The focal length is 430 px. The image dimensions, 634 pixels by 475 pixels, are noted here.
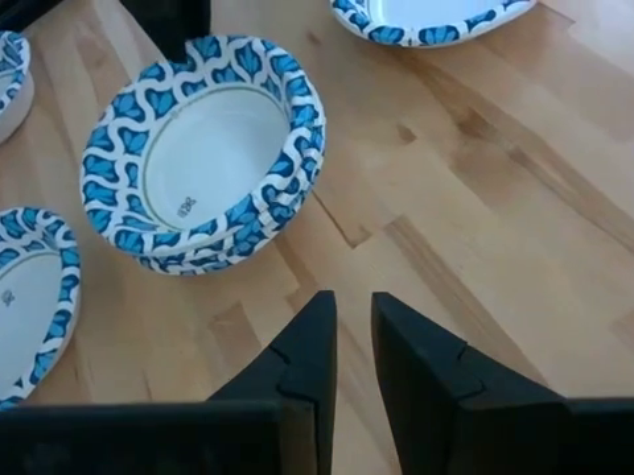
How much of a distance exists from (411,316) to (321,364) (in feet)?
0.097

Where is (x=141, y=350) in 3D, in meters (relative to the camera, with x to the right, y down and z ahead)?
(-0.130, 0.084, 0.323)

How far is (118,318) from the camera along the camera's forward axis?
342mm

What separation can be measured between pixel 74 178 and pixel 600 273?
1.487 feet

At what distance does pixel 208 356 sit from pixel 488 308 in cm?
18.9

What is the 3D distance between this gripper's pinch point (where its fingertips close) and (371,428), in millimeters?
169

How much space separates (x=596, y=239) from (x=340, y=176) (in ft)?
0.569

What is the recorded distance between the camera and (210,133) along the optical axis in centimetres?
33.5

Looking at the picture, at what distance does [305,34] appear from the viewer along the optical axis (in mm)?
406

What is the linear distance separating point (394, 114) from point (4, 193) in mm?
416

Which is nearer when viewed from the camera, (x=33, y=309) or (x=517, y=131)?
(x=517, y=131)

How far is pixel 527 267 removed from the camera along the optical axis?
10.07 inches

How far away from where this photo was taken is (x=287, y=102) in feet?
0.939

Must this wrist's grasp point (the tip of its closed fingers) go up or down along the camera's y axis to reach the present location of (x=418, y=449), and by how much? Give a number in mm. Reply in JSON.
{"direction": "down", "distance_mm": 19}

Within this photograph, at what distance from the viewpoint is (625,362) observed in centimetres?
22.1

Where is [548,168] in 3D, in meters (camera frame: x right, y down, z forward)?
(0.151, -0.045, 0.276)

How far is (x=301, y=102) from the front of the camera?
26.5cm

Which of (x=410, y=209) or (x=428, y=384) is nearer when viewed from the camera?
(x=428, y=384)

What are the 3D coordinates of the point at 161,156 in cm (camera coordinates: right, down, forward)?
(-12.1, -6.3, 33.6)

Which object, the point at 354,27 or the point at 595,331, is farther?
the point at 354,27

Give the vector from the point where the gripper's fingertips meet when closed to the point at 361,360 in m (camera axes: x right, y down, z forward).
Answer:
(0.015, 0.058, 0.157)

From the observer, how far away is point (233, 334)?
30.3cm

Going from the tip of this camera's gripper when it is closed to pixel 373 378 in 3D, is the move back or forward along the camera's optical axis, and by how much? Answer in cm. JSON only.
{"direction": "forward", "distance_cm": 15.1}

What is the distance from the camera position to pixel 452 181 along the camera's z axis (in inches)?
11.61

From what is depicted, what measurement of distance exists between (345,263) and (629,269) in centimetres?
16.7

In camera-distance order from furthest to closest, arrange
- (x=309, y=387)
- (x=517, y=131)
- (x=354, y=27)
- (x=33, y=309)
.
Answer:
(x=33, y=309) → (x=354, y=27) → (x=517, y=131) → (x=309, y=387)

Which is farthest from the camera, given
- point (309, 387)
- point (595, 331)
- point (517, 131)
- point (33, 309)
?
point (33, 309)
